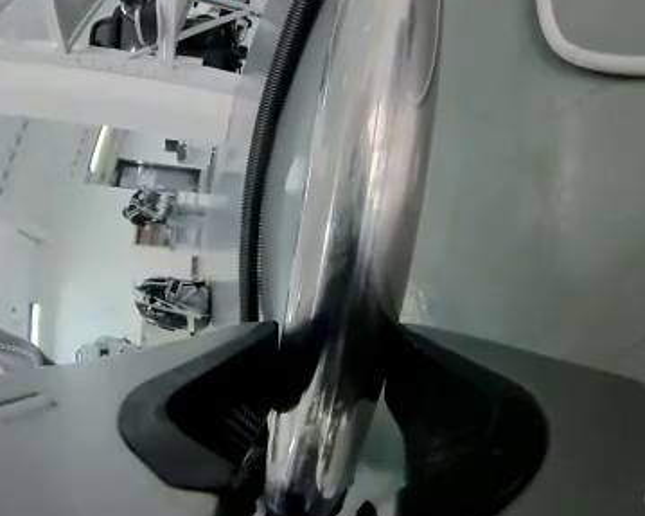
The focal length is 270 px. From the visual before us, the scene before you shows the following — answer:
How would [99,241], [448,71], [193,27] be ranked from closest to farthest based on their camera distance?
[448,71]
[193,27]
[99,241]

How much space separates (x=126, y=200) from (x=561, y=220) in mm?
5041

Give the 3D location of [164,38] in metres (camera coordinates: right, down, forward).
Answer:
(-0.528, -0.668, 0.618)

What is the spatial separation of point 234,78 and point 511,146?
1.177m

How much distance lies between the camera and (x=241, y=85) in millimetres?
792

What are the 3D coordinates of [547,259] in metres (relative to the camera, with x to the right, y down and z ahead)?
(0.091, 0.005, 0.094)

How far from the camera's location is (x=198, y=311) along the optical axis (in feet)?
4.489

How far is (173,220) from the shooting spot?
144.80 inches

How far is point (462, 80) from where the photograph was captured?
11.6 cm

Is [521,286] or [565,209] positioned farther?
[521,286]

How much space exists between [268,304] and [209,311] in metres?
1.107

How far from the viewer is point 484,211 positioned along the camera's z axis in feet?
0.389

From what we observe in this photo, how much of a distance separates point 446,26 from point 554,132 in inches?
3.84

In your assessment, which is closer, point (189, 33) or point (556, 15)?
point (556, 15)

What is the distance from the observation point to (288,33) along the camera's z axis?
28.4 cm

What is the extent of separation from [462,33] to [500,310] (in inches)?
5.89

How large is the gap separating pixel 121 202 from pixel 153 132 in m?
3.800

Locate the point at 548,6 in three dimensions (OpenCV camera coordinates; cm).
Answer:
(10.1, -10.2, 6.3)

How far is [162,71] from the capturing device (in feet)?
2.579

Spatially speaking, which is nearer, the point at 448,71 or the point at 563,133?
the point at 563,133

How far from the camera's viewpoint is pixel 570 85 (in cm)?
7.1

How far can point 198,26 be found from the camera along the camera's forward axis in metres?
0.844

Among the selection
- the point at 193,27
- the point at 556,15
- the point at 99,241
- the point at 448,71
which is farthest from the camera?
the point at 99,241
